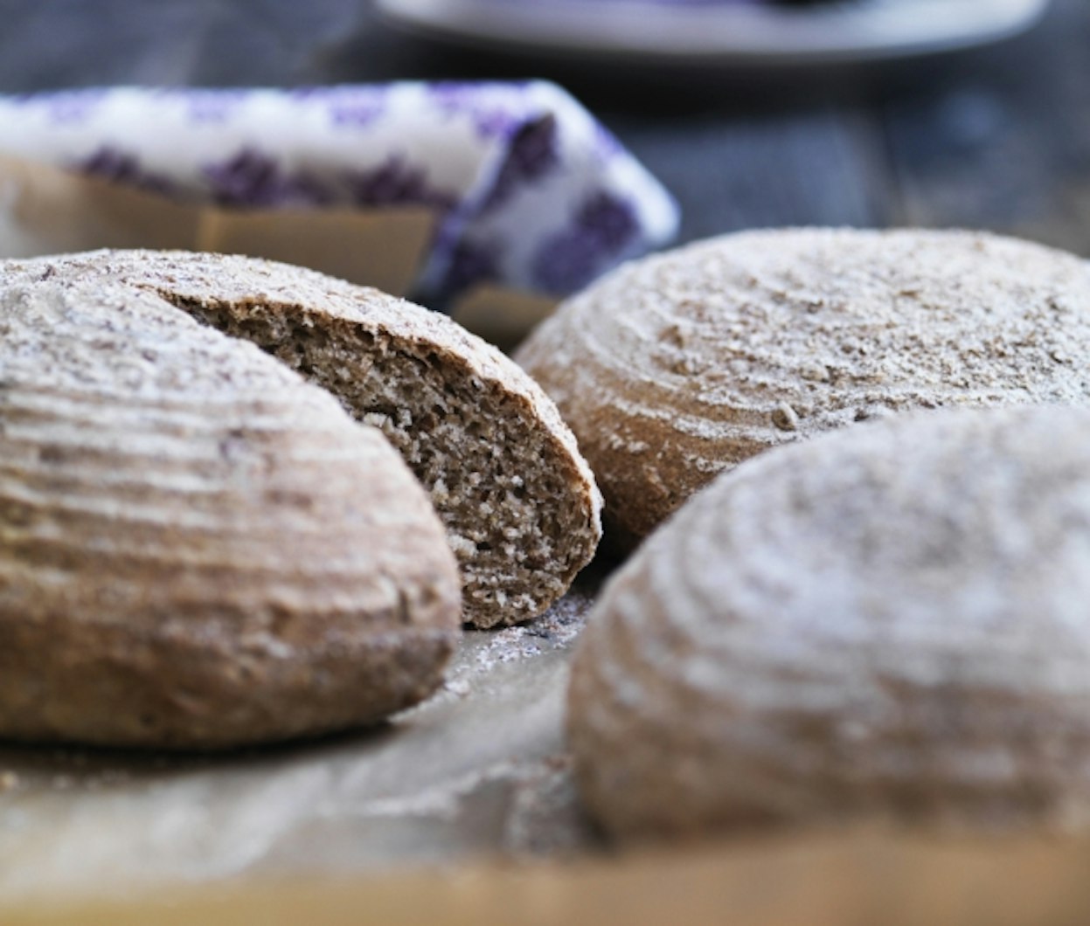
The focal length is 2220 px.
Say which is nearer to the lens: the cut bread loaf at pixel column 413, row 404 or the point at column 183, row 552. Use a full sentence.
Comparing how far the cut bread loaf at pixel column 413, row 404 and the point at column 183, row 552 are from the camera, the nearer is the point at column 183, row 552.
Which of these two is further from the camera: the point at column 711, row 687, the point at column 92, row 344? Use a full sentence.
Given the point at column 711, row 687 and the point at column 92, row 344, the farther one from the lens is the point at column 92, row 344.
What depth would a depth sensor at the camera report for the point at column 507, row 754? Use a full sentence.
The camera depth at the point at column 507, row 754 is 43.9 cm.
